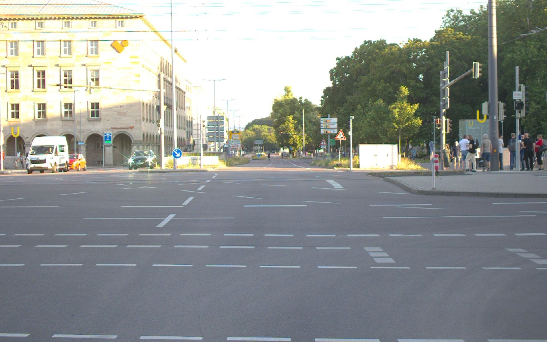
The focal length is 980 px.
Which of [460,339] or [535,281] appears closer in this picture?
[460,339]

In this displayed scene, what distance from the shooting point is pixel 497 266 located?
41.3ft

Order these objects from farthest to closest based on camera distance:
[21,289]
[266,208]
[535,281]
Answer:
[266,208]
[535,281]
[21,289]

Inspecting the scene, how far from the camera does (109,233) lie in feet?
54.8

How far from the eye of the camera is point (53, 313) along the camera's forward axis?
9.06 meters

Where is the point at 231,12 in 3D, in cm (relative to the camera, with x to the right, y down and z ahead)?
(-161, -612, 3888)

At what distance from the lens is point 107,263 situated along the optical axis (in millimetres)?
12584

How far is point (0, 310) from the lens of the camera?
9.09m

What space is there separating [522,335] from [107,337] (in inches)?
137

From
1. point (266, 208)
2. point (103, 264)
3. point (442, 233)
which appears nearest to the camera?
point (103, 264)

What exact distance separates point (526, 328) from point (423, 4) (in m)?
28.8

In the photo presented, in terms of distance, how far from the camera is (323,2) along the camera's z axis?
118ft

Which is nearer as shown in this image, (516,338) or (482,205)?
(516,338)

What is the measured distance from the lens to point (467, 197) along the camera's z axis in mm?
25087

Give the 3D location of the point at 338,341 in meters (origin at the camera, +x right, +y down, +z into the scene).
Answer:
(0.55, 1.40, 7.95)

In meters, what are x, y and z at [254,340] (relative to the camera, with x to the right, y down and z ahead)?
(-0.14, 1.39, 7.93)

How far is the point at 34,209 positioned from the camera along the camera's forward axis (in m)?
22.5

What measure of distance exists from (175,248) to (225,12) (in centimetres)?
2539

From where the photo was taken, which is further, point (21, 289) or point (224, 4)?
point (224, 4)

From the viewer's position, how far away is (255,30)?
35962 millimetres

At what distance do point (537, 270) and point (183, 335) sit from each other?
5.87 meters

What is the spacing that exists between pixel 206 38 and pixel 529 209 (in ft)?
66.4

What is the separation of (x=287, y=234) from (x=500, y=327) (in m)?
8.25
